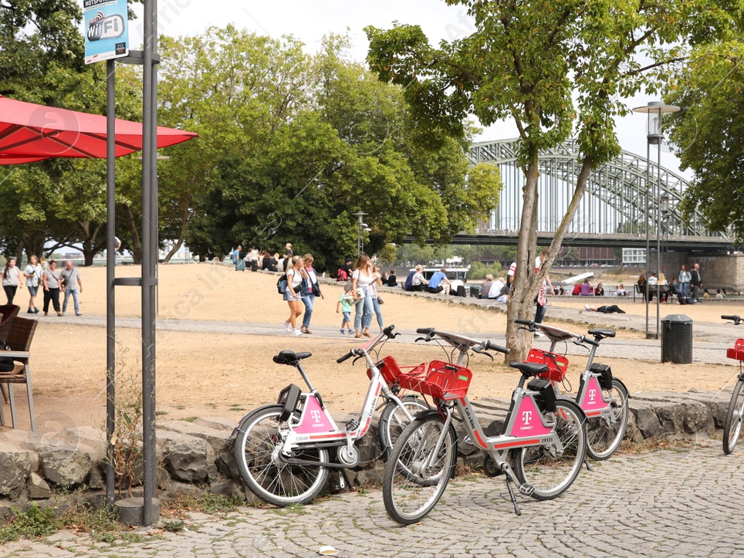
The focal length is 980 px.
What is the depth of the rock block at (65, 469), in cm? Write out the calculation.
Edges: (40, 465), (92, 465)
Real span ≈ 29.0 cm
Span in pixels = 92 - 40 = 52 px
Distance from the camera = focal length · real span / span in pixels = 980 · 29.0 / 52 = 546.5 cm
